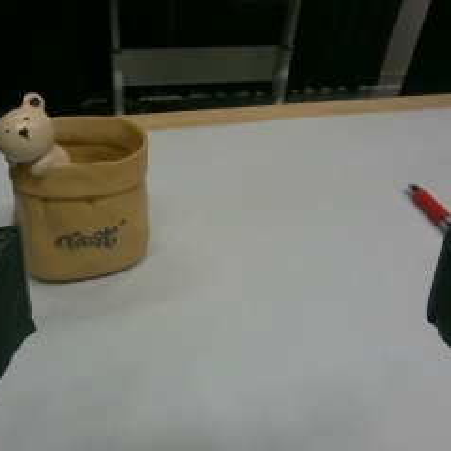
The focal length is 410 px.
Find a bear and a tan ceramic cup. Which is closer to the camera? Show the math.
Bear: at (19, 136), depth: about 18.7 cm
Tan ceramic cup: at (79, 205), depth: about 21.5 cm
Depths: 18.7 < 21.5
Closer: bear
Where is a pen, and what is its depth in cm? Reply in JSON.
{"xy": [425, 202], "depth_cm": 33.1}
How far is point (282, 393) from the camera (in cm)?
19.7
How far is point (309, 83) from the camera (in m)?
2.484
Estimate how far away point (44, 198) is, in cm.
21.1
